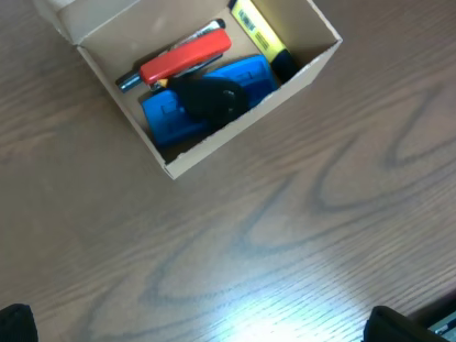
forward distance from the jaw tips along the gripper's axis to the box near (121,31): 29.7cm
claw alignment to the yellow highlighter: 6.5cm to the right; 7.1cm up
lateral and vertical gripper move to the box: 7.0cm to the left; 6.6cm up
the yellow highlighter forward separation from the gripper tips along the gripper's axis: 36.2cm
